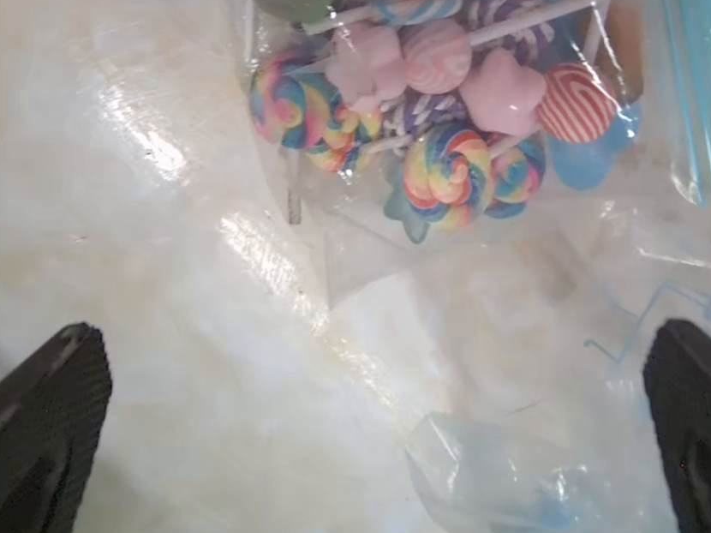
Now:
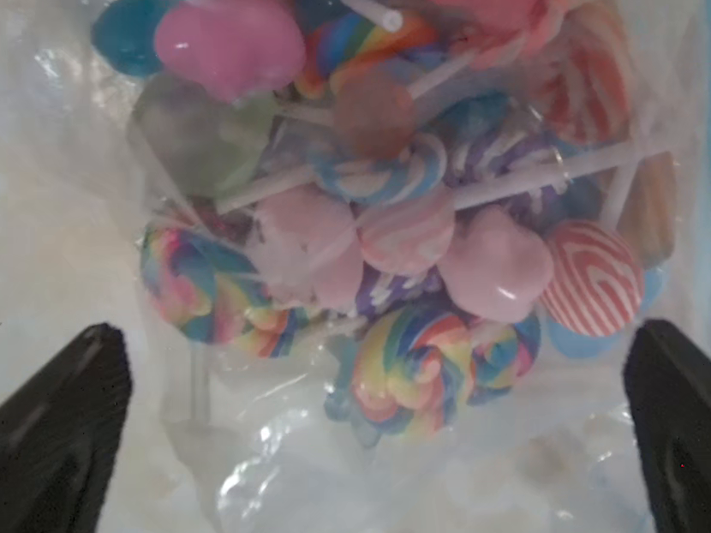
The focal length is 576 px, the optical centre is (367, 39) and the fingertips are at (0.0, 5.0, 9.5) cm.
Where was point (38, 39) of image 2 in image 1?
out of view
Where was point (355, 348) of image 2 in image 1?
[404, 155]
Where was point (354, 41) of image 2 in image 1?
out of view
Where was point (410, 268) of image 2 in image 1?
[440, 82]
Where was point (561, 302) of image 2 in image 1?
[553, 111]
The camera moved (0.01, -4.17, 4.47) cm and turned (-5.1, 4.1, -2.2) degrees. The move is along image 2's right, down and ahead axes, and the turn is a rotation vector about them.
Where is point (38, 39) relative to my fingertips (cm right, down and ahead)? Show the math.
In image 1: out of view, so can't triangulate
Depth by eye ≈ 10.6 cm
Right of the camera = (x - centre x) × depth / focal length = (38 - 367) × 10.6 / 576 = -6.1 cm
Down from the camera = (y - centre y) × depth / focal length = (39 - 39) × 10.6 / 576 = 0.0 cm
Offset = (right, down, depth) - fingertips = (-6.1, 0.0, 10.6) - (0.0, 5.0, 9.5) = (-6.1, -5.0, 1.1) cm
Between the fingers? no
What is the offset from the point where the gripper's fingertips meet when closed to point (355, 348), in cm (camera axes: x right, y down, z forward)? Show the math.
In image 1: (404, 155)
Lens distortion: small
Without the rotation = (404, 155) rotated by (5.1, -4.1, 2.2) degrees = (359, 103)
Disparity in y = 103 - 348 = -245 px
Pixels from centre = 103 - 39 = 64 px
Depth = (focal length × move down - pixels from centre × move ahead) / disparity = (576 × (-4.17) - 64 × 4.47) / (-245) = (-2401.92 - 286.08) / (-245) = -2688 / (-245) = 11.0 cm
Right of the camera ≈ -0.2 cm
Down from the camera ≈ 5.5 cm
Offset = (right, down, depth) - fingertips = (-0.2, 5.5, 11.0) - (0.0, 5.0, 9.5) = (-0.2, 0.5, 1.5) cm
Between the fingers? maybe
